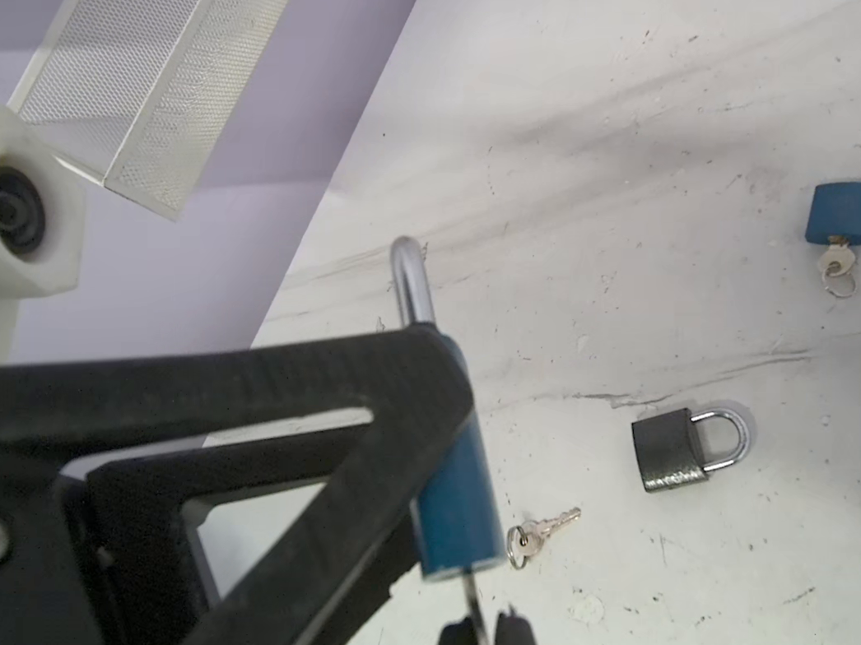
Would the grey padlock have to shift to the right or to the left to be centred horizontally in the shot? left
In the picture, is the grey padlock further left or further right than the thin metal key? right
